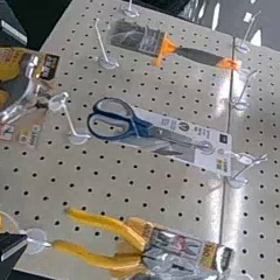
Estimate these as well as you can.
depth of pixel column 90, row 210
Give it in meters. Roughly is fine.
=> 0.38 meters
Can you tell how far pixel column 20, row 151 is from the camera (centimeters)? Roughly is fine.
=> 40 centimeters
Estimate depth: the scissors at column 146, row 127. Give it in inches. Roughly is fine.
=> 14 inches
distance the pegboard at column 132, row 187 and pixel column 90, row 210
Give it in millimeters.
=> 73 millimeters
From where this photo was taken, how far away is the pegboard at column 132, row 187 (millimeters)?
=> 406 millimeters
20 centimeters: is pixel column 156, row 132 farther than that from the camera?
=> Yes
